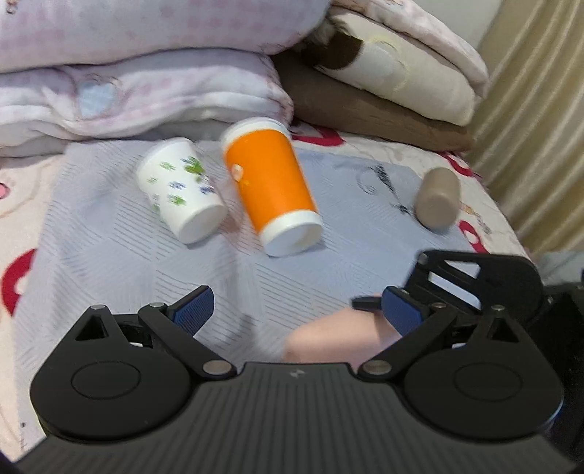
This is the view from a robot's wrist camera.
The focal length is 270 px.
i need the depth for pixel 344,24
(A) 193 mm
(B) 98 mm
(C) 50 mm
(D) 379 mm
(D) 379 mm

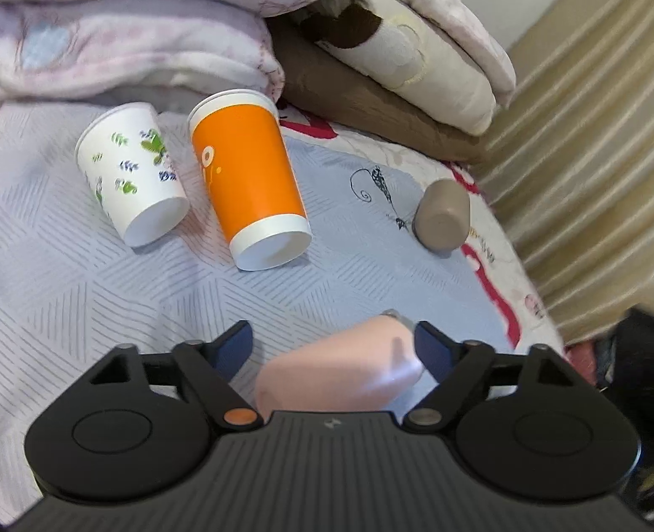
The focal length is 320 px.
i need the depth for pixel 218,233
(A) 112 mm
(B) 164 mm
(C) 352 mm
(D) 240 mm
(D) 240 mm

